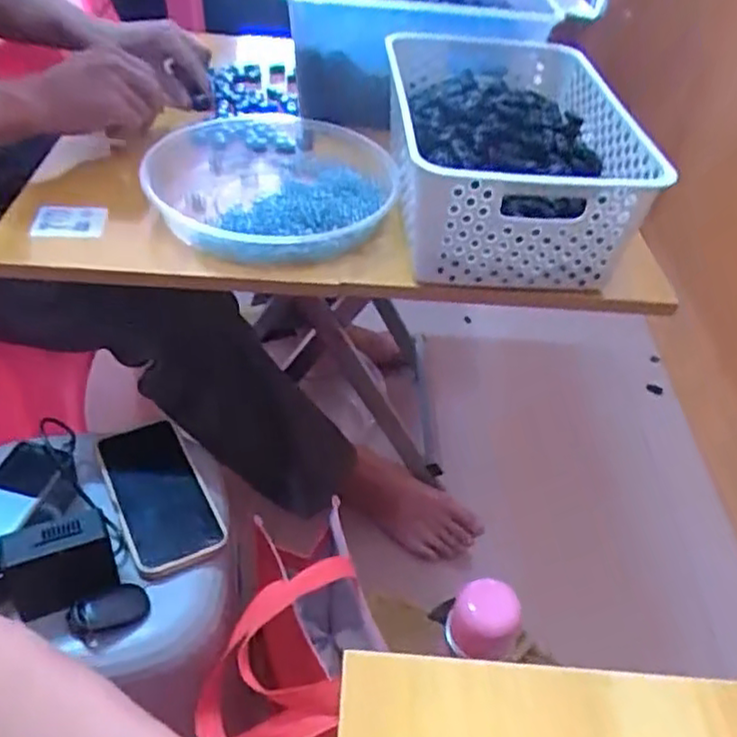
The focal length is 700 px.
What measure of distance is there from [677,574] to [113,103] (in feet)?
4.059

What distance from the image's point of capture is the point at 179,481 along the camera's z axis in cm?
64.4

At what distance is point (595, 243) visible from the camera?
558 mm

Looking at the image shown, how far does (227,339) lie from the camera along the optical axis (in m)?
0.772

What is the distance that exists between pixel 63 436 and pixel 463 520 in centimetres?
54.2

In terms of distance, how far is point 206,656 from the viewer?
1.854 ft

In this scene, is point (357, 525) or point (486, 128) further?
point (357, 525)

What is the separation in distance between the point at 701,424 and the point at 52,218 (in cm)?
115.3

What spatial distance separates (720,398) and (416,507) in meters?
0.677

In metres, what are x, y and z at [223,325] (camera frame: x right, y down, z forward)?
(-0.156, -0.046, 0.757)

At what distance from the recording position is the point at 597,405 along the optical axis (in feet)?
4.439

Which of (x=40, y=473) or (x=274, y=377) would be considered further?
(x=274, y=377)

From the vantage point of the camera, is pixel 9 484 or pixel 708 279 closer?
pixel 9 484

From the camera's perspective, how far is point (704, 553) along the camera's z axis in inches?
52.04

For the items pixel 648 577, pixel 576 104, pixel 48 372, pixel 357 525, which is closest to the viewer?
pixel 576 104

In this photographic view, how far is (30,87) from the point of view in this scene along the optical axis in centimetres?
64.5

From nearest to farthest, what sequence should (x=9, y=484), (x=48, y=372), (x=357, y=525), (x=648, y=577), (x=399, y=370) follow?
(x=9, y=484), (x=48, y=372), (x=357, y=525), (x=399, y=370), (x=648, y=577)

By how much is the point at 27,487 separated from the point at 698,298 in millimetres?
1121

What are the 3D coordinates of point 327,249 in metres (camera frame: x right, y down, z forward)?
(-0.035, -0.101, 0.594)

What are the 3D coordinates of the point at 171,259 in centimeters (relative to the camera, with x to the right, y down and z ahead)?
(-16.6, -9.1, 59.1)

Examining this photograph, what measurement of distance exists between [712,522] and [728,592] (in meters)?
0.126

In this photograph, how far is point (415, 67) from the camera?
709 millimetres

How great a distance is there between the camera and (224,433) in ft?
2.823
